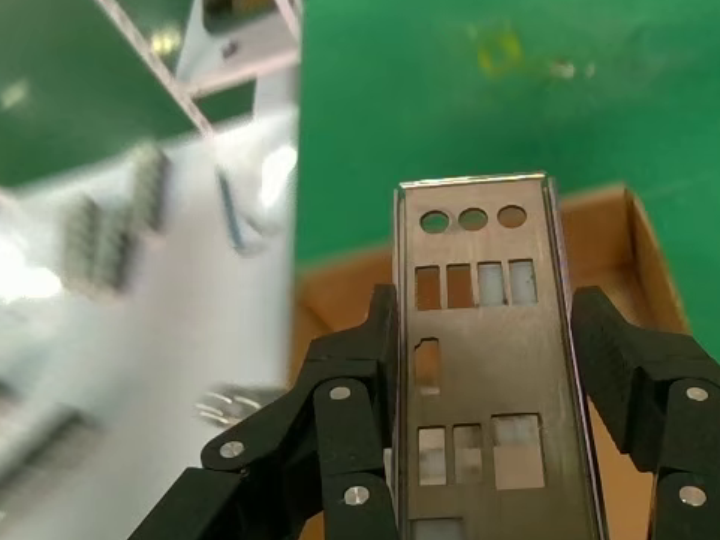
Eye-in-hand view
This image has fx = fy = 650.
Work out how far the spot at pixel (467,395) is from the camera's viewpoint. Roughly 15.3 cm from the viewpoint.
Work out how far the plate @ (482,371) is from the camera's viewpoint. Roughly 15.5 cm from the viewpoint.
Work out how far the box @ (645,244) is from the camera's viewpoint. Roughly 31.2 cm from the viewpoint.
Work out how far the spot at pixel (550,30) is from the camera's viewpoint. Roughly 47.9 cm from the viewpoint.
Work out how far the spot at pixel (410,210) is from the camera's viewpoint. Roughly 18.3 cm from the viewpoint.
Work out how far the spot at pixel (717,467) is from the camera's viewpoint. Roughly 9.1 cm from the viewpoint.
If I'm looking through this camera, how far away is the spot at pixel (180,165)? 69.3 cm from the camera.
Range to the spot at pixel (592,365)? Depth: 14.3 cm.
